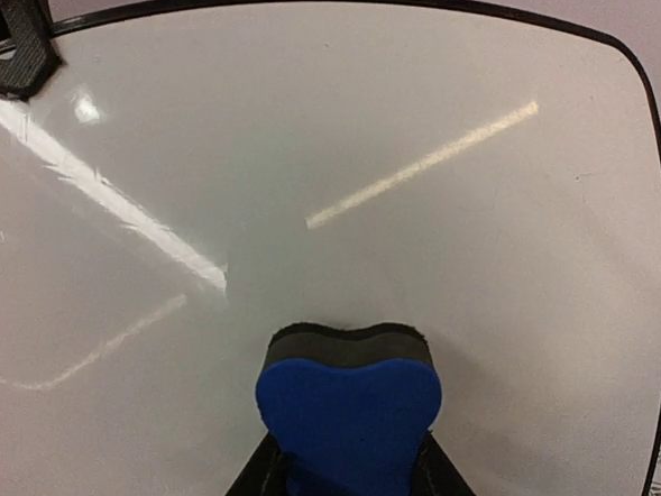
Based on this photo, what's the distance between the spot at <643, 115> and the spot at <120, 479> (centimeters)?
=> 24.6 centimeters
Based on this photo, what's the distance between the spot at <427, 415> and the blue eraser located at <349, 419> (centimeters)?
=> 1.5 centimeters
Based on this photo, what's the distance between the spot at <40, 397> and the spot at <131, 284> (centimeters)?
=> 5.3 centimeters
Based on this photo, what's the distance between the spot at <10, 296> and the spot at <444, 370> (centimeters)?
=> 13.7 centimeters
